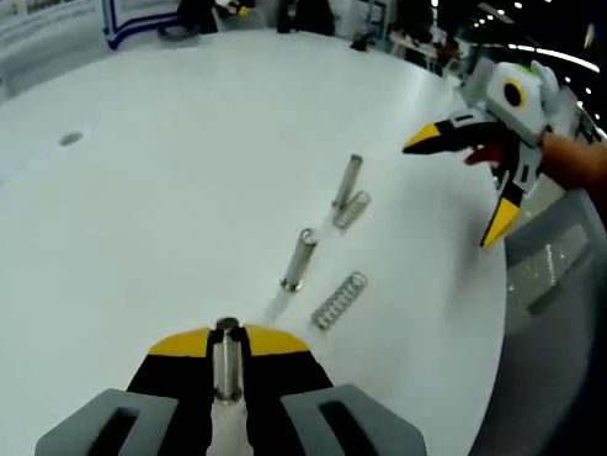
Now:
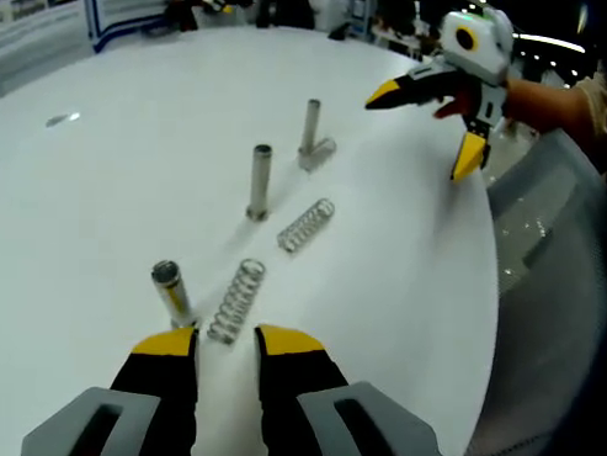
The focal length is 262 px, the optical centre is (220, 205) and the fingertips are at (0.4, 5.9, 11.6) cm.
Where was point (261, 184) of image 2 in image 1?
[300, 261]
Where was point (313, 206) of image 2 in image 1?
[347, 280]
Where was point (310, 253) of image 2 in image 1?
[342, 325]
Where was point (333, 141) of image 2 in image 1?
[366, 193]
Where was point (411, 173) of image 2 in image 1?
[440, 229]
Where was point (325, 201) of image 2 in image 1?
[358, 274]
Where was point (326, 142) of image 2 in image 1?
[360, 195]
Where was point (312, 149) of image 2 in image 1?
[346, 205]
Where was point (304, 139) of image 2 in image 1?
[340, 194]
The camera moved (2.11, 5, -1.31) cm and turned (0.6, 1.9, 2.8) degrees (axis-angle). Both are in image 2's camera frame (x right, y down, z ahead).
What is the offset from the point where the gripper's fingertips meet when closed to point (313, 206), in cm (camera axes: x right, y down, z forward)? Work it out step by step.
In image 1: (347, 280)
Lens distortion: too large to triangulate
Depth by eye ~ 18.7 cm
Right of the camera ~ 6.9 cm
Down from the camera ~ 0.1 cm
Offset = (right, down, depth) - fingertips = (6.9, 0.1, 18.7) - (0.4, 5.9, 11.6) = (6.5, -5.8, 7.1) cm
Would the fingertips close on that exact spot? no
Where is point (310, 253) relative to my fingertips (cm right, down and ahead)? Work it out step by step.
In image 1: (342, 325)
Lens distortion: too large to triangulate
Depth by eye ~ 17.0 cm
Right of the camera ~ 6.2 cm
Down from the camera ~ 3.3 cm
Offset = (right, down, depth) - fingertips = (6.2, 3.3, 17.0) - (0.4, 5.9, 11.6) = (5.8, -2.6, 5.4) cm
Would the fingertips close on that exact spot? no
